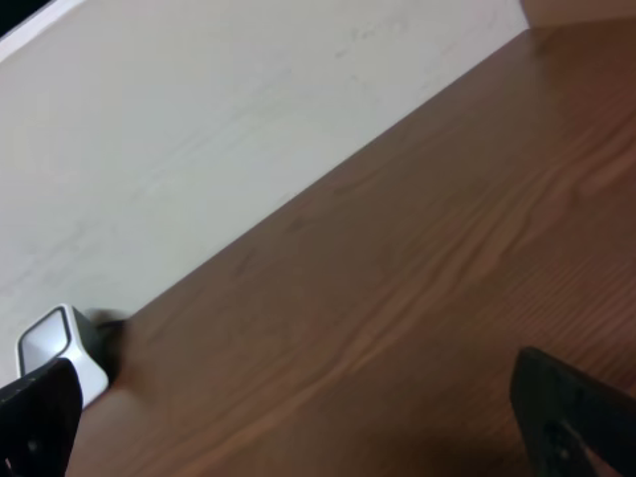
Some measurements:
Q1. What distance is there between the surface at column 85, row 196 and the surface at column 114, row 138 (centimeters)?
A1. About 8.7 centimeters.

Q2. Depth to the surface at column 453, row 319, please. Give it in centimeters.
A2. About 31.3 centimeters.

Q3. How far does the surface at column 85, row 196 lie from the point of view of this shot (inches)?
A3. About 21.5 inches.

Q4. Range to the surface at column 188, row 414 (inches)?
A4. About 15.1 inches.

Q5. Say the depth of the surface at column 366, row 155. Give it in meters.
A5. About 0.605 meters.

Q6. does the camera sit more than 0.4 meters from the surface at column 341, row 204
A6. Yep.

